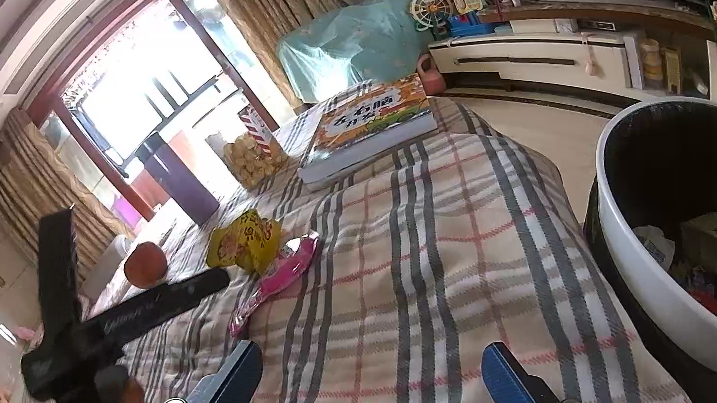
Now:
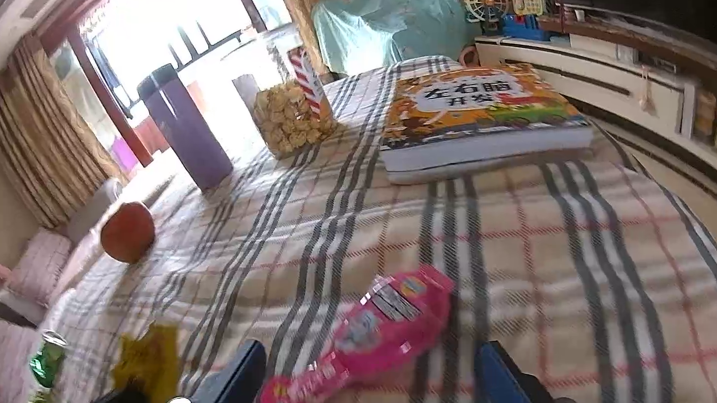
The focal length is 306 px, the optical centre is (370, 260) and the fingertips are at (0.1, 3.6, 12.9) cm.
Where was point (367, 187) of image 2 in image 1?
[296, 197]
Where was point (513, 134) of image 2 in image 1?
[375, 137]
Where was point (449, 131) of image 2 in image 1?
[337, 147]
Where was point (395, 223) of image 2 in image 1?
[302, 214]
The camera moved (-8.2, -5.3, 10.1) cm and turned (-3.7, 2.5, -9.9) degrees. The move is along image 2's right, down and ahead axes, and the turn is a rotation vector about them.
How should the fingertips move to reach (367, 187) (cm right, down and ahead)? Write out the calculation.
Match in image 1: (296, 197)
Lens distortion: small
Without the rotation = (296, 197) rotated by (3.7, -2.5, 9.9) degrees = (294, 162)
Disparity in x = 294 - 367 = -73 px
Pixels from centre = 294 - 370 = -76 px
Depth = (focal length * move right - pixels from centre * move ahead) / disparity = (306 * (-8.2) - (-76) * 10.1) / (-73) = (-2509.2 - (-767.6)) / (-73) = -1741.6 / (-73) = 23.9 cm
Right of the camera = (x - centre x) * depth / focal length = (367 - 370) * 23.9 / 306 = -0.2 cm
Down from the camera = (y - centre y) * depth / focal length = (187 - 260) * 23.9 / 306 = -5.7 cm
Offset = (right, down, depth) - fingertips = (-0.2, -5.7, 23.9) - (0.1, 3.6, 12.9) = (-0.3, -9.3, 11.0) cm
Between the fingers? no
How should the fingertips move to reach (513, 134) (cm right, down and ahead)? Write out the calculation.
Match in image 1: (375, 137)
Lens distortion: too large to triangulate
Depth by eye ≈ 18.0 cm
Right of the camera ≈ 9.8 cm
Down from the camera ≈ -8.7 cm
Offset = (right, down, depth) - fingertips = (9.8, -8.7, 18.0) - (0.1, 3.6, 12.9) = (9.7, -12.3, 5.1) cm
Between the fingers? no
